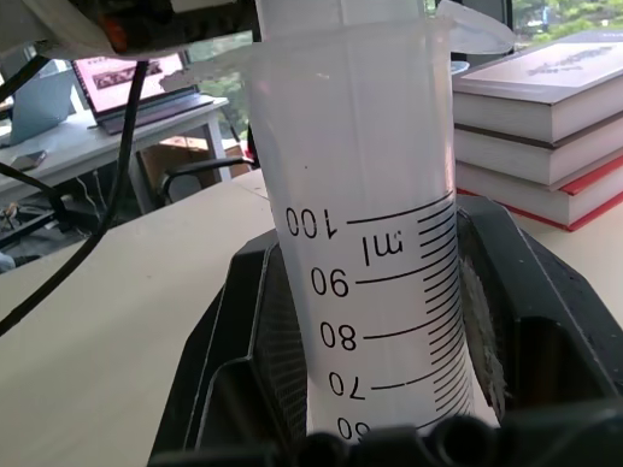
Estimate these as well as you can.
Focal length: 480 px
Depth estimate for the spot at pixel 521,241, please. I need it in cm. Round it.

7

Depth estimate for the spot at pixel 292,247, please. I need it in cm. Round it.

8

Depth estimate for the spot at pixel 375,367, please. I need it in cm. Round it.

8

Depth estimate for the spot at pixel 591,201, please. I need it in cm. Round it.

41

Depth estimate for the spot at pixel 321,152, please. I need it in cm. Round it.

7

